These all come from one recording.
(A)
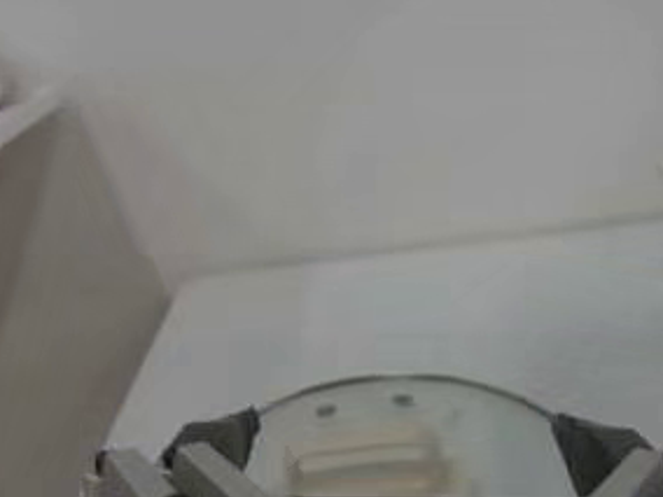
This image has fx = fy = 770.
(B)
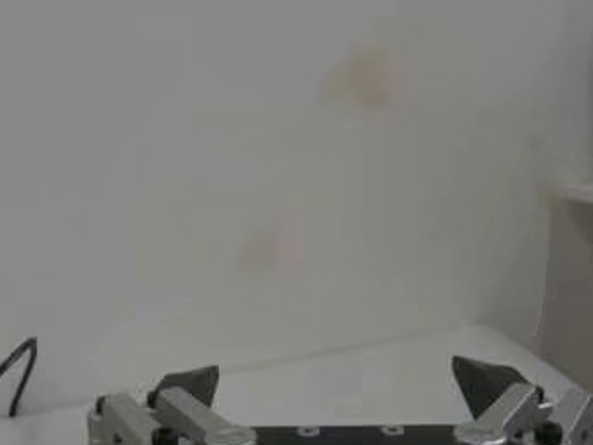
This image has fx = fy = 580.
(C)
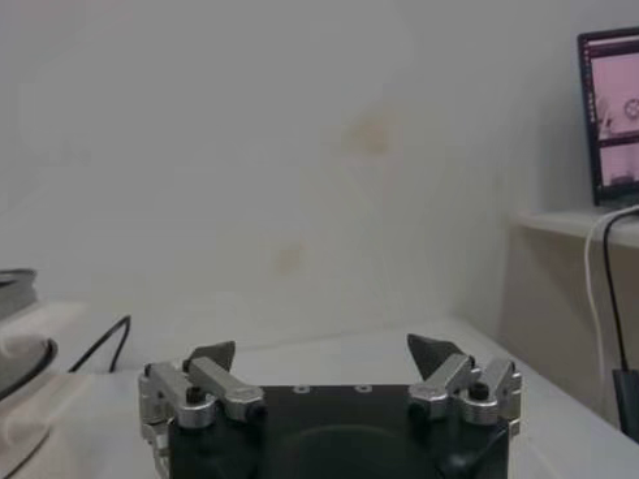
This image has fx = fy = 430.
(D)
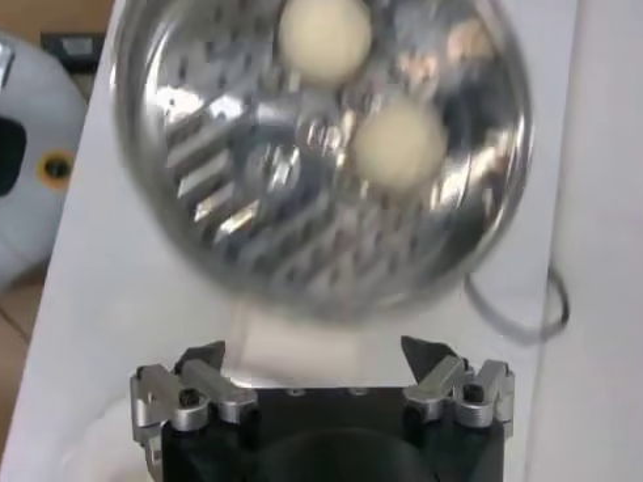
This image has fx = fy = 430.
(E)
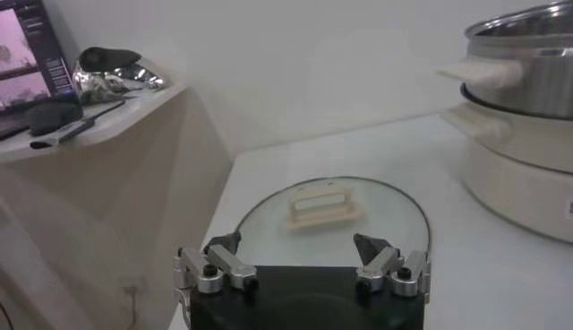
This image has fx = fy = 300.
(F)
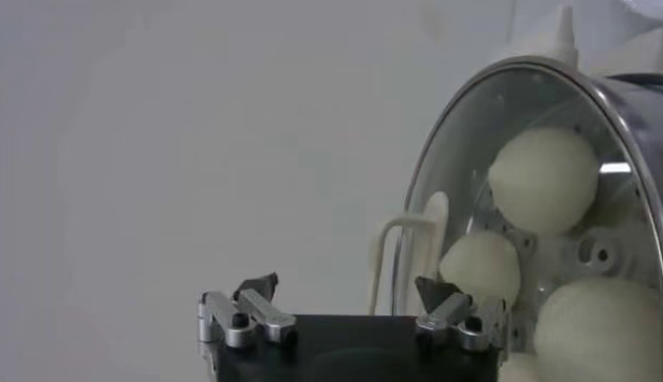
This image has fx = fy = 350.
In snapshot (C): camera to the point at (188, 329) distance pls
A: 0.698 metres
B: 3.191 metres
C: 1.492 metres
A
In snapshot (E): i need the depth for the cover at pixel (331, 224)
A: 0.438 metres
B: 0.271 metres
A
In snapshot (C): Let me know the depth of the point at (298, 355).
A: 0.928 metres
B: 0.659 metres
B
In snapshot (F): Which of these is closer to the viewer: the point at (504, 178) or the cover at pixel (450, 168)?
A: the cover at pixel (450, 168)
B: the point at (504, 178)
B
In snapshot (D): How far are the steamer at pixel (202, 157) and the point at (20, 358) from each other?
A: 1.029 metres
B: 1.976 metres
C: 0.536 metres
A
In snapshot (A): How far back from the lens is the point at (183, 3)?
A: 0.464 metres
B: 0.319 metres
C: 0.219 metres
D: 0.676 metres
D
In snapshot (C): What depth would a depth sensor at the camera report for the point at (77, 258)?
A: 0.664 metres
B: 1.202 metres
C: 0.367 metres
A
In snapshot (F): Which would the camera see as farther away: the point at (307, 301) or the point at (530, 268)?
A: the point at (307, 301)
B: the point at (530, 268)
A
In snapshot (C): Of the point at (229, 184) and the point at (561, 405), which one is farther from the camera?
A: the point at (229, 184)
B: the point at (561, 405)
A
